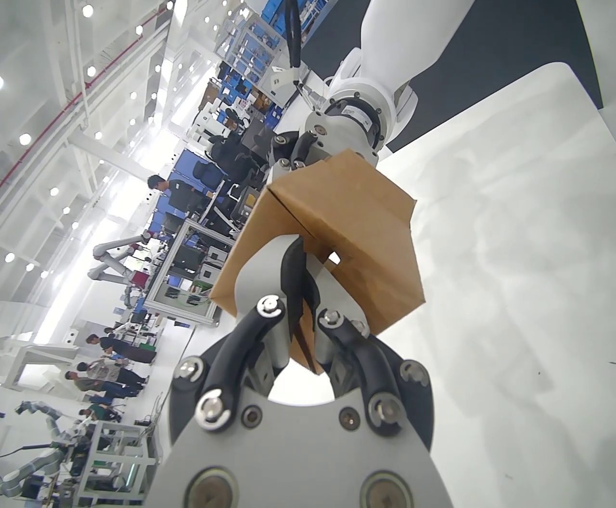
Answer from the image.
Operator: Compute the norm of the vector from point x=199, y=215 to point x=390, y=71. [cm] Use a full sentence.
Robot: The real-world distance between point x=199, y=215 and point x=390, y=71 is approximately 330 centimeters.
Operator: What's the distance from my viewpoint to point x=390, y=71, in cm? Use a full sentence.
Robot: Seen from the camera, point x=390, y=71 lies at a depth of 22 centimeters.
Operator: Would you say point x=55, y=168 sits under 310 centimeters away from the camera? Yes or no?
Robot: No.
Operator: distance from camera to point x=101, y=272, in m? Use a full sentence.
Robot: Point x=101, y=272 lies at roughly 2.88 meters from the camera.
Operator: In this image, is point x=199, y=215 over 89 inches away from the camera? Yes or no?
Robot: Yes.
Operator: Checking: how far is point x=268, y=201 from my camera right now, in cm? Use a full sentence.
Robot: The distance from the camera to point x=268, y=201 is 11 centimeters.
